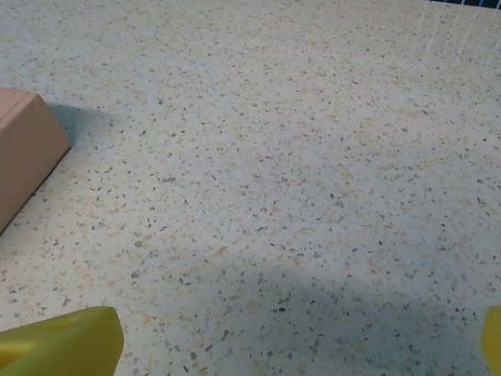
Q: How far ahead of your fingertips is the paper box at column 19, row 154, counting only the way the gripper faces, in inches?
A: 4.4 in.
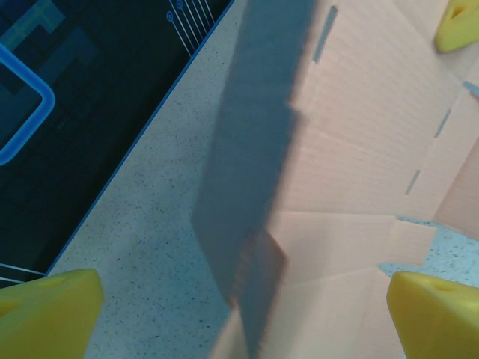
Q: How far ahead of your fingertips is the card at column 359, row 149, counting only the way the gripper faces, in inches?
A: 2.7 in.
